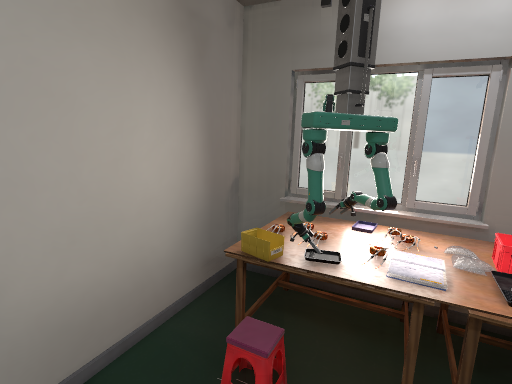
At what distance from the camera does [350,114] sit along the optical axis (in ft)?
4.934

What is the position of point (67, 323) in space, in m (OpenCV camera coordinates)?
(-1.035, 0.722, 1.647)

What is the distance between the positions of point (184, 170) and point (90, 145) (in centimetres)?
82.1

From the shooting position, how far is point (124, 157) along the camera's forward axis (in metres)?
1.860

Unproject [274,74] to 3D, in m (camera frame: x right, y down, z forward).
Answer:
(0.178, -1.129, 2.880)

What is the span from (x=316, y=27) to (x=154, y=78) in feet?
5.052

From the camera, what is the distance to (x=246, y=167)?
316.2 cm

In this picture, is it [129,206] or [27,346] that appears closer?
[27,346]

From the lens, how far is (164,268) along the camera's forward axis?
2311 mm

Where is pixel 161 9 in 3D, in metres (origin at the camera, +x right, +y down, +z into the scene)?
(-0.627, -1.212, 1.991)

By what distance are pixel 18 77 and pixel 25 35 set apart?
18.8 centimetres

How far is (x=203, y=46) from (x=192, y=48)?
15.2 cm

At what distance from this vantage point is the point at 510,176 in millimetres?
2212

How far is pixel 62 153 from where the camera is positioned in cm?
151.8

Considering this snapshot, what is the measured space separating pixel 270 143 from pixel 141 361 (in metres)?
2.103

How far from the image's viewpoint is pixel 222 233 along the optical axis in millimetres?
3041

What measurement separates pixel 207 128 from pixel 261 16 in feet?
4.062

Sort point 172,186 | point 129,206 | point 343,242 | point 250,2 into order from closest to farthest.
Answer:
point 129,206 < point 343,242 < point 172,186 < point 250,2

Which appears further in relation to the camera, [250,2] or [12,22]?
[250,2]

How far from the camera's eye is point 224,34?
267.4cm

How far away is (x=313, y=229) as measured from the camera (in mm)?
2407

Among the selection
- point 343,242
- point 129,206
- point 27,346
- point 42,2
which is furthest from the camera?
point 343,242

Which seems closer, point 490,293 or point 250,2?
point 490,293
